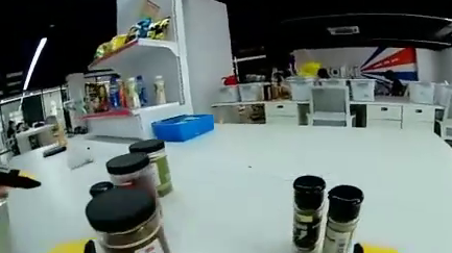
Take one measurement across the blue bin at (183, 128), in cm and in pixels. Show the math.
True size ~ 31.4 cm
Opposite edges: (152, 128), (213, 128)
Size in pixels = 213 - 152 = 61 px
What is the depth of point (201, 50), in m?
3.01
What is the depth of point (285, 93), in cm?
263.3
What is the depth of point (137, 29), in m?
1.05
